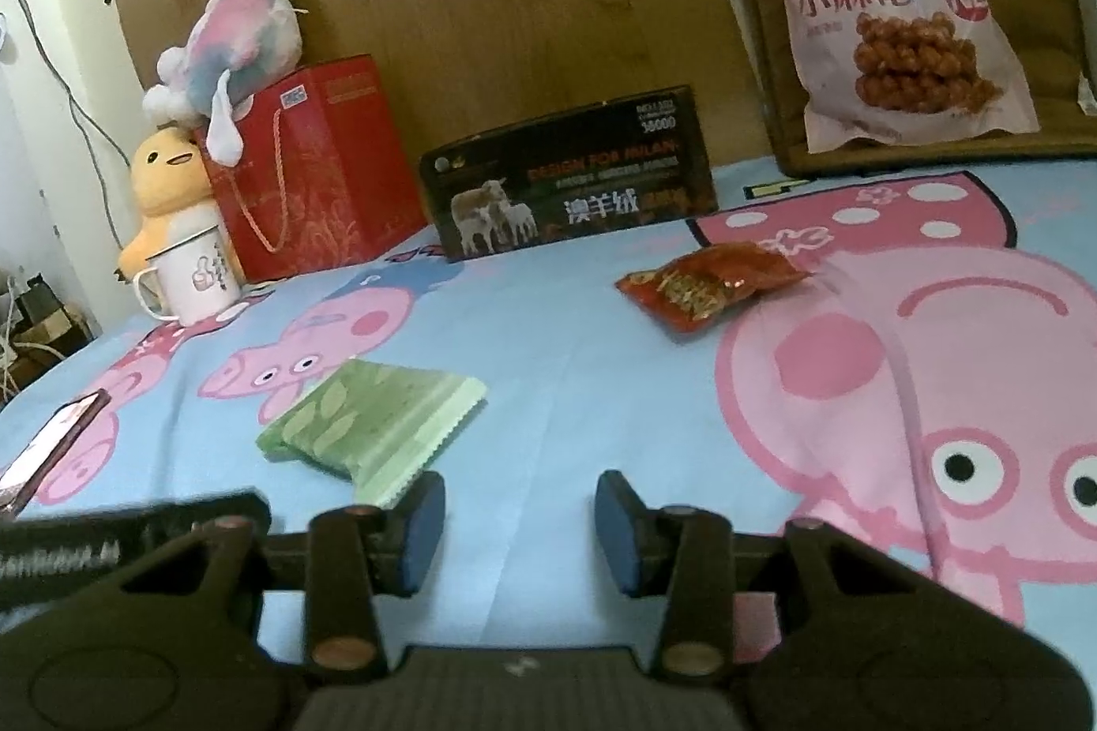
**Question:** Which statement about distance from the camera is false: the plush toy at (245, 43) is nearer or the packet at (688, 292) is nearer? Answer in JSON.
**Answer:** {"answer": "the plush toy is nearer"}

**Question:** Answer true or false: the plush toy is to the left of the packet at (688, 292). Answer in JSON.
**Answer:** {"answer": "true"}

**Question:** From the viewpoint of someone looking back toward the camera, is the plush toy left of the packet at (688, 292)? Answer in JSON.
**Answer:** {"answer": "no"}

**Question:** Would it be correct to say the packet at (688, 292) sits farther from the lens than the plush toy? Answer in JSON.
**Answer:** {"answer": "no"}

